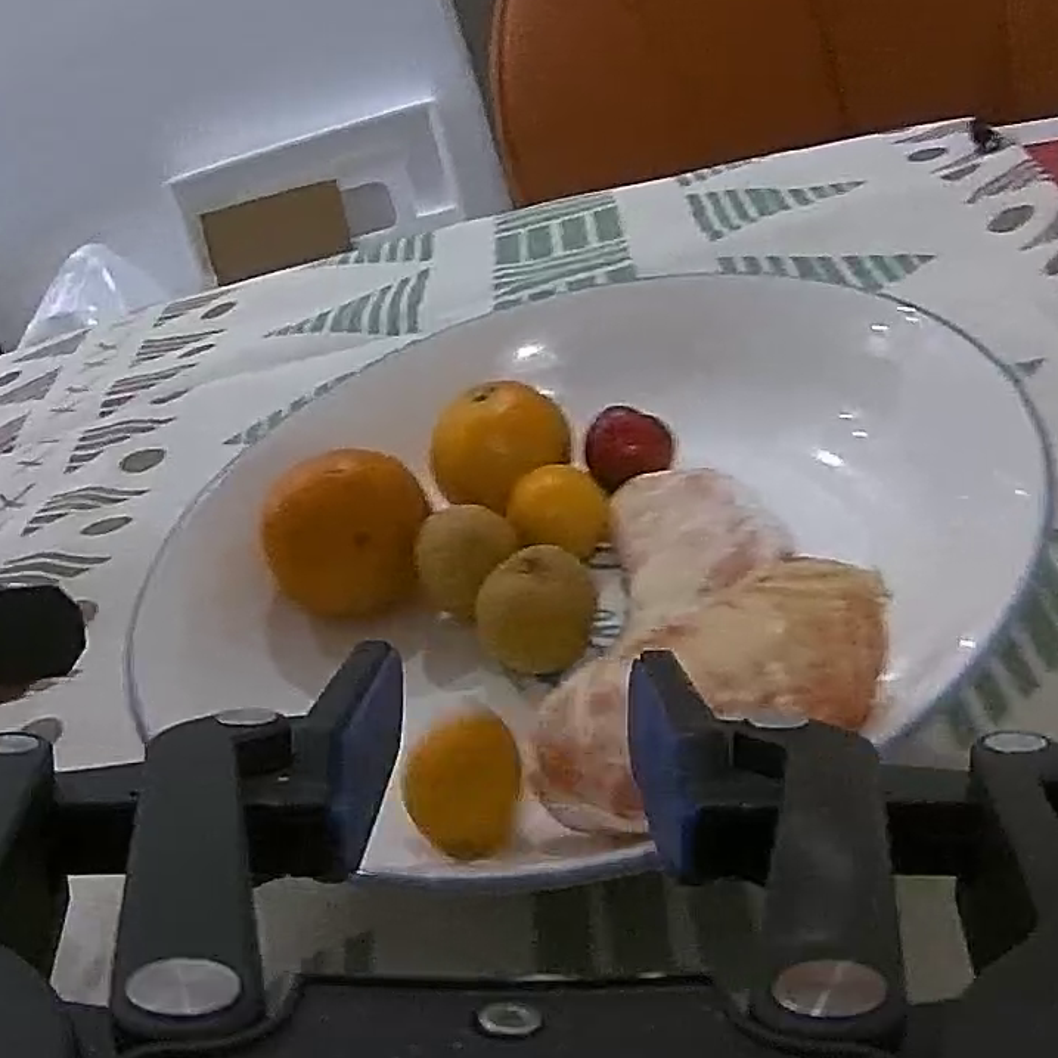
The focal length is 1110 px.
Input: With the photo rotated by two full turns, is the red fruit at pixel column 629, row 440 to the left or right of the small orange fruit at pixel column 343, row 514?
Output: Right.
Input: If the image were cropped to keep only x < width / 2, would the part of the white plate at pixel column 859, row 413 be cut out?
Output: Yes.
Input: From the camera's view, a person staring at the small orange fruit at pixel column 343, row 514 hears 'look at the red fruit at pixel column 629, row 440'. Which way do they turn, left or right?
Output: Right.
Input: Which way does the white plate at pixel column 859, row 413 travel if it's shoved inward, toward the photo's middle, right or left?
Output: Left.
